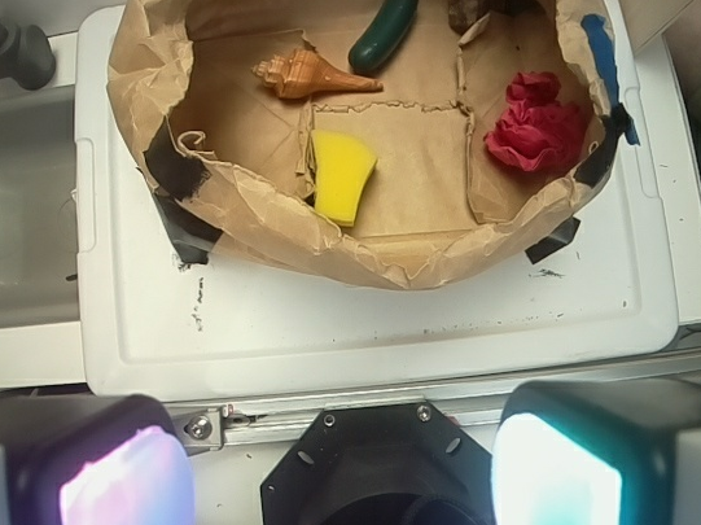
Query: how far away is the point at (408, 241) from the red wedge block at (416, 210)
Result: I can't tell, because I don't see any red wedge block.
Query: How far is the red paper from me, looking through this camera?
Result: 25.5 centimeters
